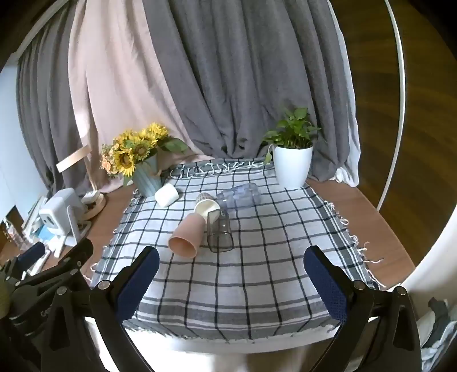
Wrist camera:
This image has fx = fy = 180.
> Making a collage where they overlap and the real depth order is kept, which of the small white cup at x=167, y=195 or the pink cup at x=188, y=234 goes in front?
the pink cup
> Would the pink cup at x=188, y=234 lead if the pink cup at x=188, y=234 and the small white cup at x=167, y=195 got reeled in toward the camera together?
yes
